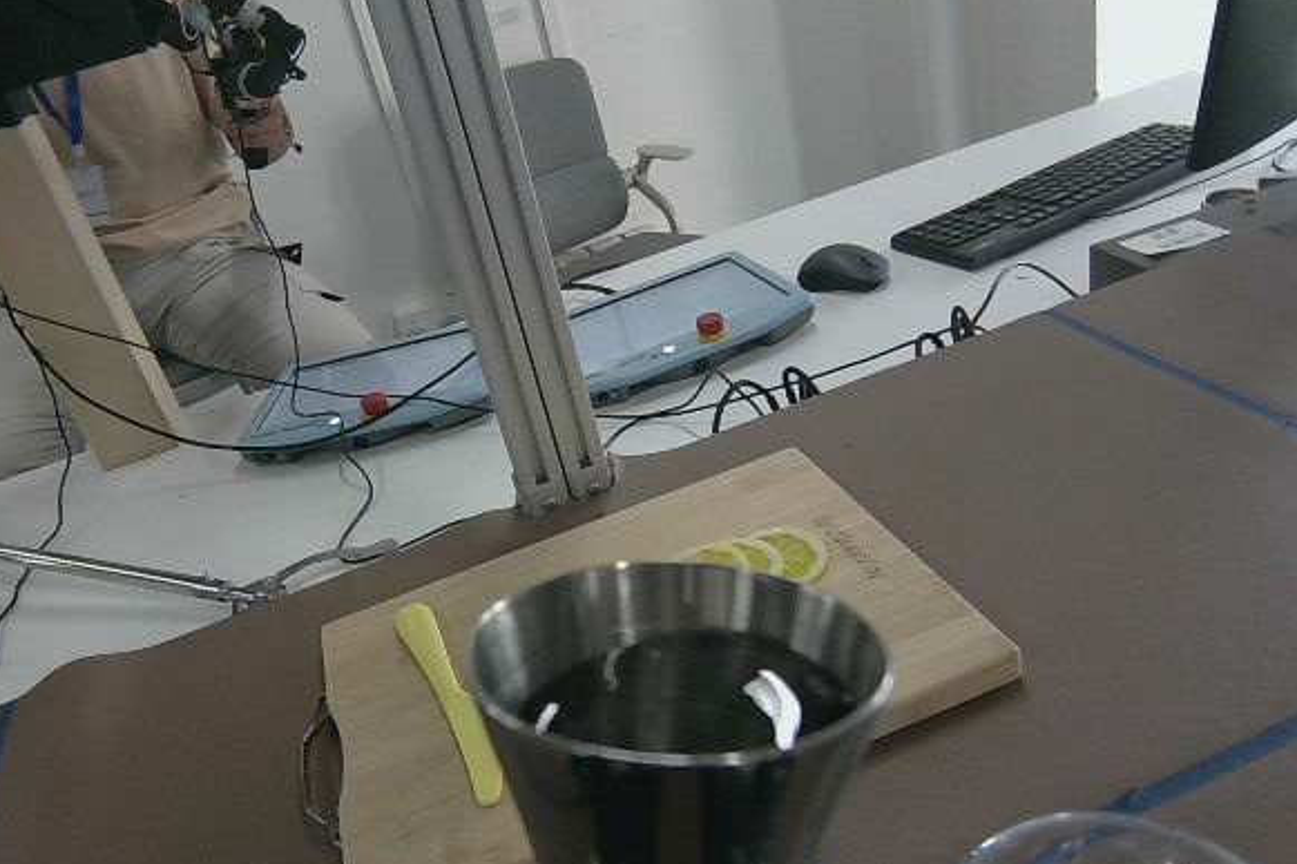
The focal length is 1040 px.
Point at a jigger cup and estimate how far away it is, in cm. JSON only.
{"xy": [675, 858], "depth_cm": 17.9}
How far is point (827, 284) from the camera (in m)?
1.20
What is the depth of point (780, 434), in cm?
73.9
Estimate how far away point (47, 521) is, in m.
1.17
